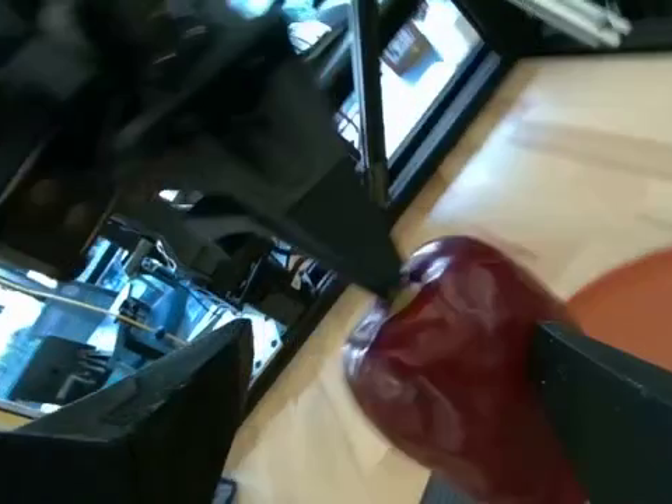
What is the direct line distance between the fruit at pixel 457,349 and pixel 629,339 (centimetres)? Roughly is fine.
16 cm
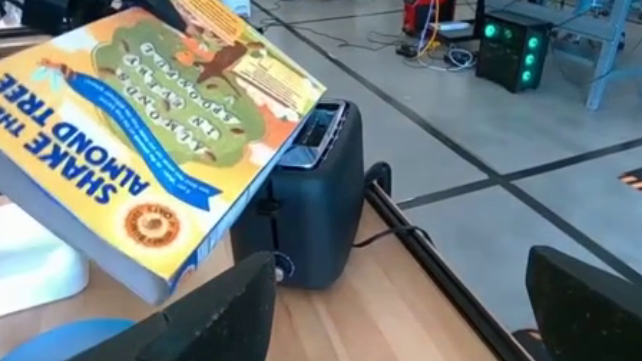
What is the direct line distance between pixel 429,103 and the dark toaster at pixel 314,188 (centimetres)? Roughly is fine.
302 cm
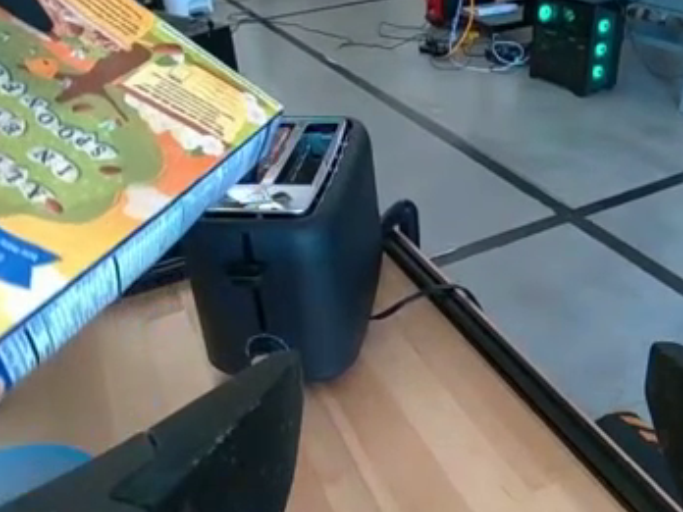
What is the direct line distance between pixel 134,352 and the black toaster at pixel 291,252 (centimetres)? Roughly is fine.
26 cm
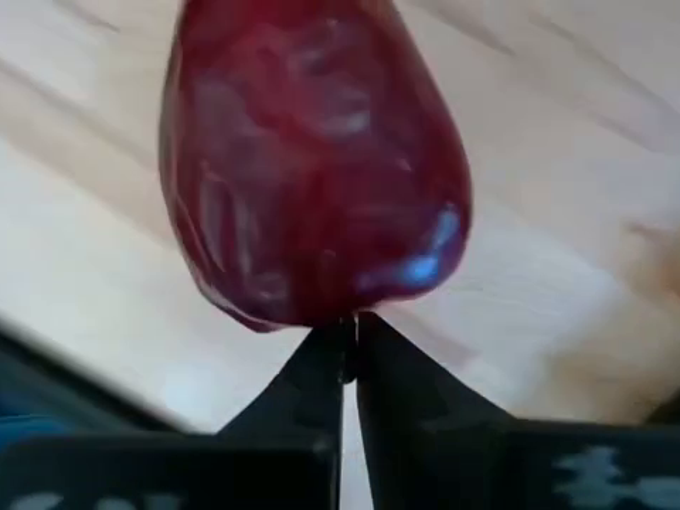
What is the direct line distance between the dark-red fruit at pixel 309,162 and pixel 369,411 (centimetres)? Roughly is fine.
5 cm
